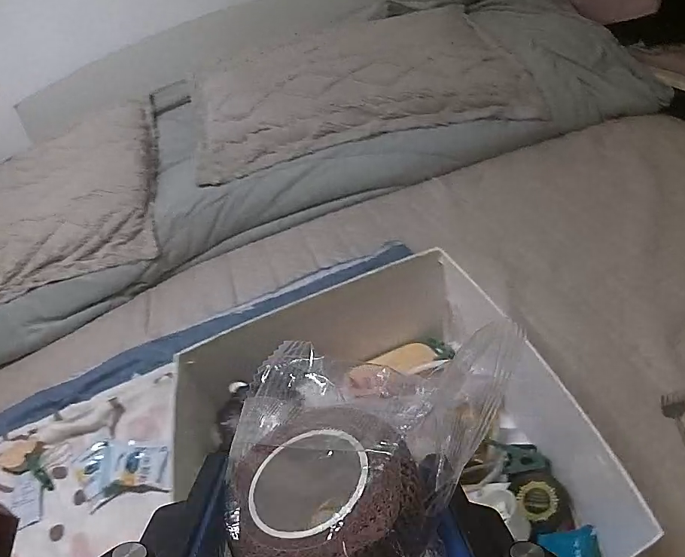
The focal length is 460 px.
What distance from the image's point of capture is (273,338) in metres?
0.416

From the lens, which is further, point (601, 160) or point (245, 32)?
point (245, 32)

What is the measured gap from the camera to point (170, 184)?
2.760ft

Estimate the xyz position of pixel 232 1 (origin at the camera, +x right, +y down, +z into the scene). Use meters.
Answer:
(-0.254, -0.684, 0.971)

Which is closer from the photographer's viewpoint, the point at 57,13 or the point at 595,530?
the point at 595,530

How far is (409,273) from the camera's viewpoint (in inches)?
16.36

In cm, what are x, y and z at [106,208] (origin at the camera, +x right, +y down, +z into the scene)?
(-42.2, -13.9, 76.1)

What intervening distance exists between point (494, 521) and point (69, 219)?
87.3 centimetres

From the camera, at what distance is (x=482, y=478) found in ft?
0.981

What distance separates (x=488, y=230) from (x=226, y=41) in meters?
0.785

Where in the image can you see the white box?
(565, 387)

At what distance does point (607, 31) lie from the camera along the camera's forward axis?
89.0 cm

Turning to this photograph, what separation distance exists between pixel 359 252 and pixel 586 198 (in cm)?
36.7

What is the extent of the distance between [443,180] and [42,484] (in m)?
0.766

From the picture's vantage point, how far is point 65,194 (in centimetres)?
78.7

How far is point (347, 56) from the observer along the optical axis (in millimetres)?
851

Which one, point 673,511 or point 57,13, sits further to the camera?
point 57,13

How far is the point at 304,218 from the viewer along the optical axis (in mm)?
802
